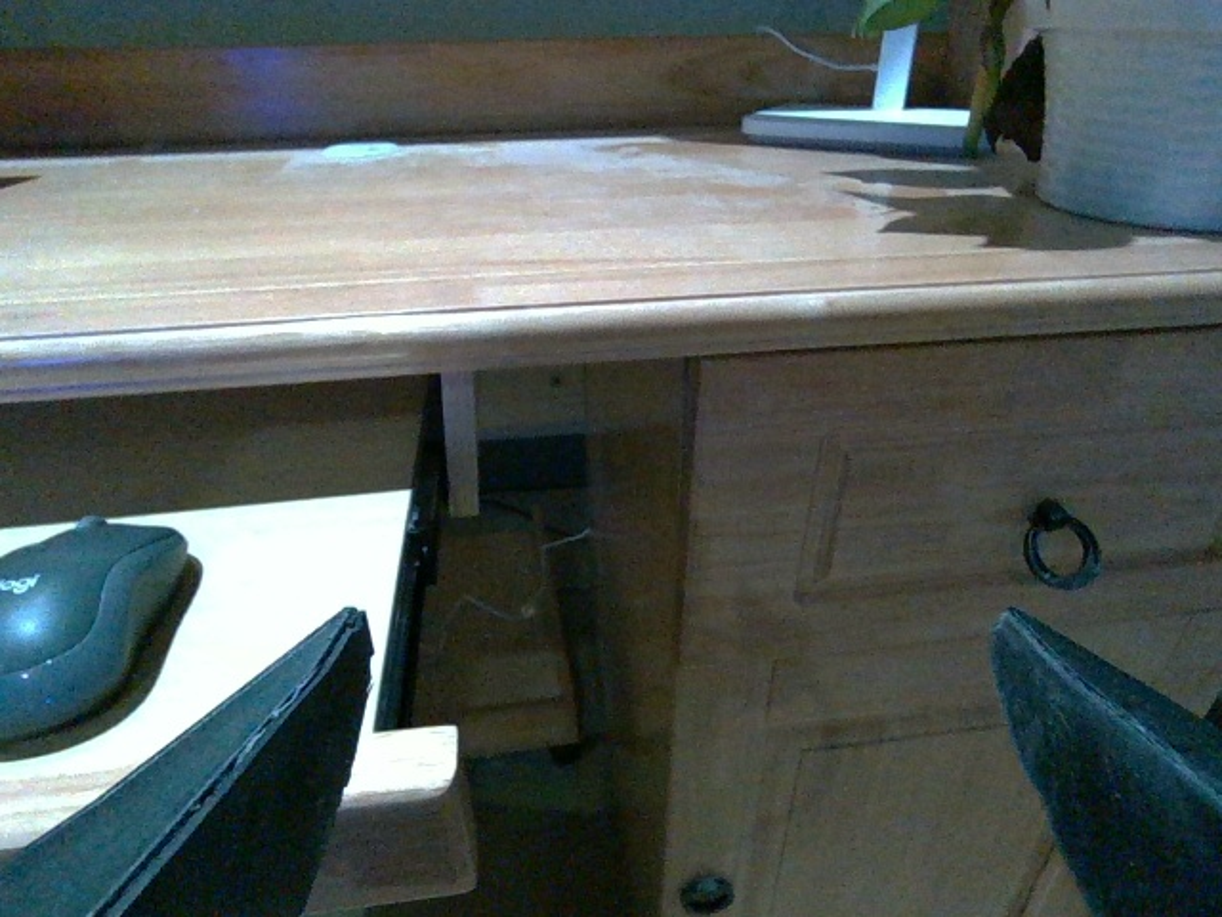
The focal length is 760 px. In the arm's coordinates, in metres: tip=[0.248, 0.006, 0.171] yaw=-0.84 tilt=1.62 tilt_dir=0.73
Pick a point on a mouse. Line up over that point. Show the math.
Mouse: at (86, 591)
Spot straight below the gripper: (669, 827)
Offset right in the picture ≈ -0.169 m
Offset up in the picture ≈ 0.104 m
Picture right, in the arm's axes = (cos(yaw), sin(yaw)) = (cos(-0.84), sin(-0.84)) = (0.667, -0.745)
Picture up, in the arm's axes = (-sin(yaw), cos(yaw)) = (0.745, 0.667)
Move = offset right × picture right + offset up × picture up = -0.169 × (0.667, -0.745) + 0.104 × (0.745, 0.667) = (-0.035, 0.195) m
Goal = tip + move = (0.248, 0.006) + (-0.035, 0.195) = (0.213, 0.201) m
Distance to move = √((-0.035)² + 0.195²) = 0.198 m
Lined up to begin with (within 0.02 m)? 0.198 ≥ 0.02, so no
